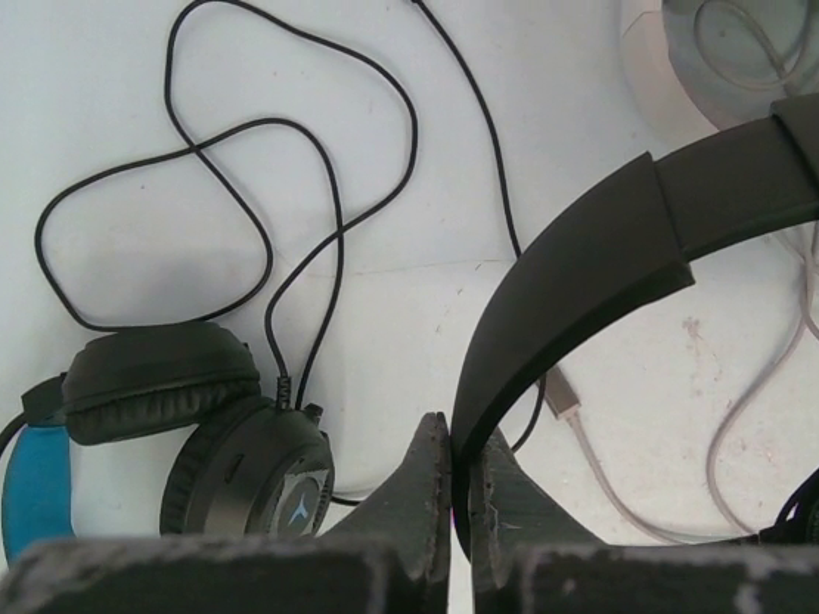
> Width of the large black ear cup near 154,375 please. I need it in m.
0.054 m
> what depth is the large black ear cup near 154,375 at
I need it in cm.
31.5 cm
